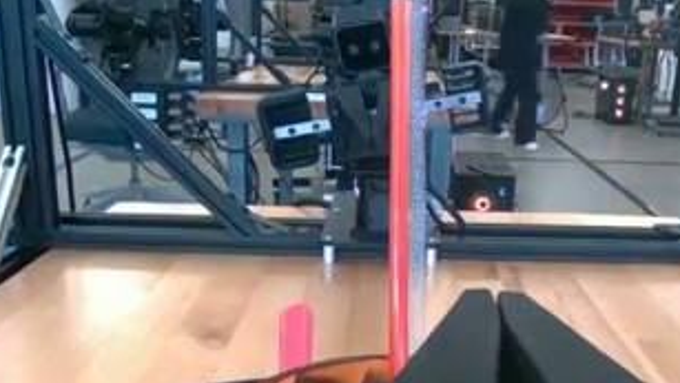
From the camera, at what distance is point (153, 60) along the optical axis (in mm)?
2087

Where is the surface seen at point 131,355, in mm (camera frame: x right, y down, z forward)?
(-154, 123, 553)

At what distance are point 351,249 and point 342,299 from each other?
117 millimetres

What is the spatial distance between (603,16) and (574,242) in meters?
4.07

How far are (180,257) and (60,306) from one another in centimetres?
15.0

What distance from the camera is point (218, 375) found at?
0.52 meters

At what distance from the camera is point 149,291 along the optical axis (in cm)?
68.2

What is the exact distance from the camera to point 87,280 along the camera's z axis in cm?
71.0

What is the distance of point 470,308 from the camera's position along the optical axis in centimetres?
9.4

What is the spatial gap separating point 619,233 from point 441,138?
245 millimetres

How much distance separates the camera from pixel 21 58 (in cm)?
75.8

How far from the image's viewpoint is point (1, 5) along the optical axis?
0.74 m

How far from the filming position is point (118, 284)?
696mm

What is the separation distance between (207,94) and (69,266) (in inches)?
48.95

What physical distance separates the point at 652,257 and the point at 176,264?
504 millimetres

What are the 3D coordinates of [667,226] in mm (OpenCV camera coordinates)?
(388, 41, 803)

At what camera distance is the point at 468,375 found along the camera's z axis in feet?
0.24

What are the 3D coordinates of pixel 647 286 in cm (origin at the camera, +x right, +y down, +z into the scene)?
(30.4, 9.4, 67.1)
